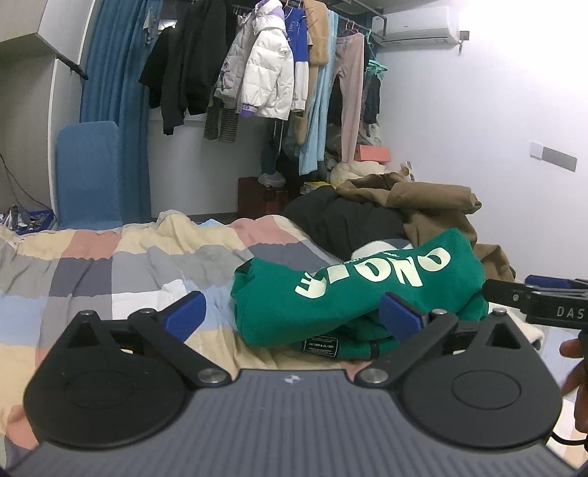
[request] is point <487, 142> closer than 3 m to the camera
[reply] yep
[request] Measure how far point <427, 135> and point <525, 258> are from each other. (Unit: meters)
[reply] 1.30 m
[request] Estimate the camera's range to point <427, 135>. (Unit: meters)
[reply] 2.06 m
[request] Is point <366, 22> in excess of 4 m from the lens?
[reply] nope
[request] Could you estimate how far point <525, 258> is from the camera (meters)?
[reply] 1.48 m
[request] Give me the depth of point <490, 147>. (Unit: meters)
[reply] 1.63 m
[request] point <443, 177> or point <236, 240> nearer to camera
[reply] point <236, 240>
